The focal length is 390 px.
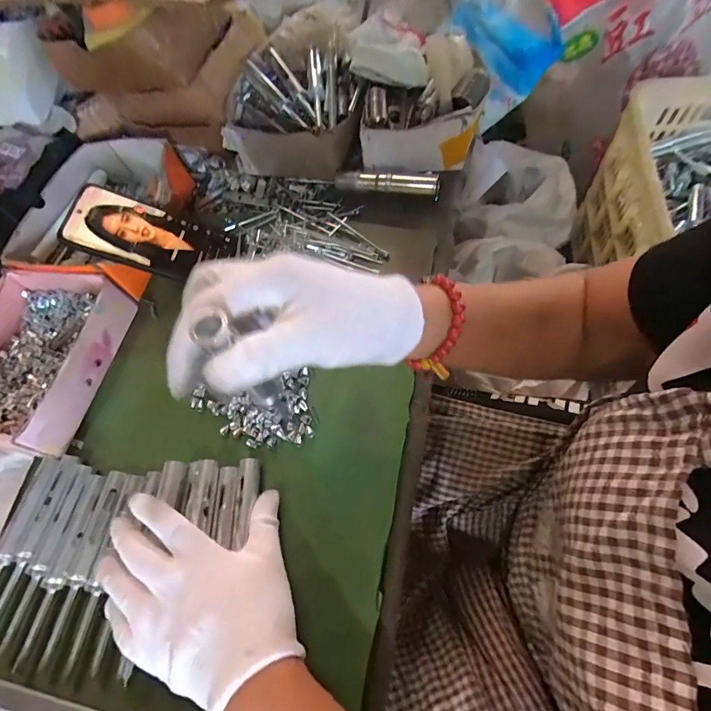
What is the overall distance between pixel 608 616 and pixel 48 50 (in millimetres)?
689

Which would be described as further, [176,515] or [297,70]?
[297,70]

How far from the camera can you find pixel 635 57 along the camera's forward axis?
0.780 metres

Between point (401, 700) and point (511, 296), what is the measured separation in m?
0.382

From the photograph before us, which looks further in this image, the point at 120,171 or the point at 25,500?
the point at 120,171

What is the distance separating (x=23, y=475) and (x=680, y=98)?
1048 mm

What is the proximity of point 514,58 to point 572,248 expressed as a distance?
348 millimetres

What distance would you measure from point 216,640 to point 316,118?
490mm

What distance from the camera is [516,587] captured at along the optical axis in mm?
375

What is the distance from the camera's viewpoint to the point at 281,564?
287mm

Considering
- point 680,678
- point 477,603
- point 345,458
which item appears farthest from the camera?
point 477,603

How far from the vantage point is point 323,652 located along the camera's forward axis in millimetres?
267

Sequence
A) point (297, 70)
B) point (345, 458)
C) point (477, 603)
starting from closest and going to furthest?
point (345, 458)
point (477, 603)
point (297, 70)

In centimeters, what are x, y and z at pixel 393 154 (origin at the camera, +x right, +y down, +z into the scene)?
(4.4, -23.2, 44.8)

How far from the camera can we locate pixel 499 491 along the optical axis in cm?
43.9

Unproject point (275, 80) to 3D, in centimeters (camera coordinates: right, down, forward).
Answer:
(-9.4, -32.4, 45.8)

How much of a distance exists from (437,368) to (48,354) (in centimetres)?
40.5

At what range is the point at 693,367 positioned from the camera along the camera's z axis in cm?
19.4

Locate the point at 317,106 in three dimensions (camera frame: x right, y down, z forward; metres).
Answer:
(-0.043, -0.282, 0.440)

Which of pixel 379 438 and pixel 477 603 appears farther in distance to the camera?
pixel 477 603

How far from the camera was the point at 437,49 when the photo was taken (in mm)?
416

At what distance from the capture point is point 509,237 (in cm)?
78.2

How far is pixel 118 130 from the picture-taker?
514mm
